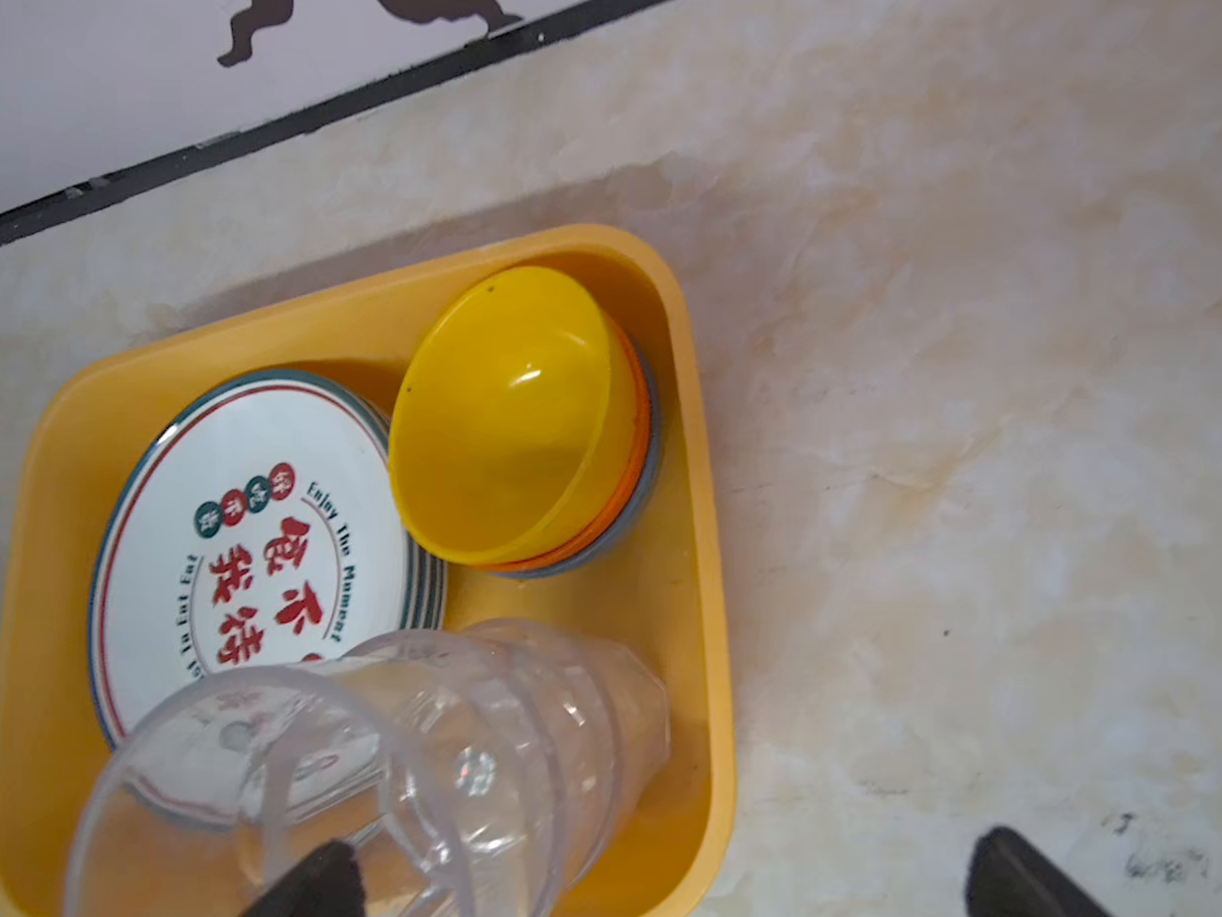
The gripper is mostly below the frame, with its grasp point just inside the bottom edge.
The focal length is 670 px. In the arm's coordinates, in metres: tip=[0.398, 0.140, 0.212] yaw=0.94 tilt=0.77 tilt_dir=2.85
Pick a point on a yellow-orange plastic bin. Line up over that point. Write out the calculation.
Yellow-orange plastic bin: at (647, 598)
Spot straight below the gripper: (807, 739)
Offset right in the image ≈ -0.068 m
Offset up in the image ≈ 0.056 m
Image right, in the arm's axes = (cos(yaw), sin(yaw)) = (cos(0.94), sin(0.94)) = (0.590, 0.808)
Image up, in the arm's axes = (-sin(yaw), cos(yaw)) = (-0.808, 0.590)
Move = offset right × image right + offset up × image up = -0.068 × (0.590, 0.808) + 0.056 × (-0.808, 0.590) = (-0.085, -0.022) m
New position = tip + move = (0.398, 0.140) + (-0.085, -0.022) = (0.313, 0.118) m
Distance to move = √((-0.085)² + (-0.022)²) = 0.088 m
Lined up already (within 0.02 m)? 0.088 ≥ 0.02, so no
